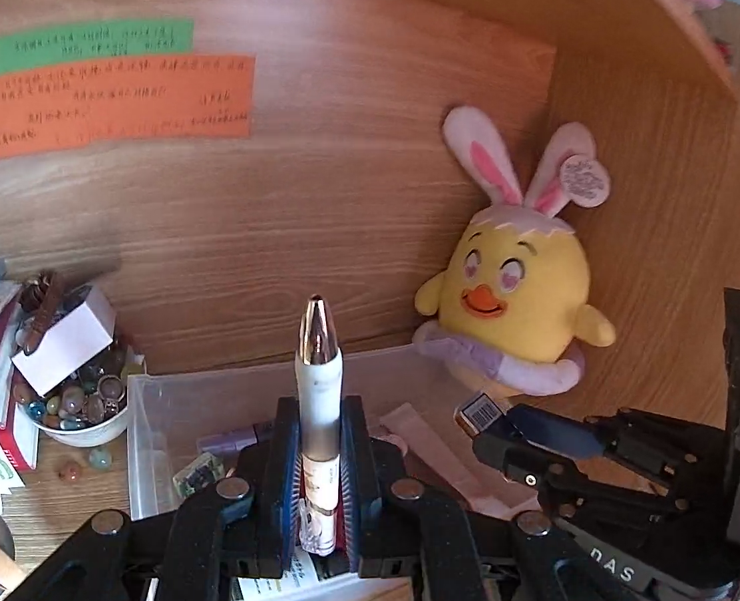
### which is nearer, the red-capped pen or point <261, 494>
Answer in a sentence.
This photo doesn't show any red-capped pen.

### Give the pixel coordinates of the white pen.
<319, 402>

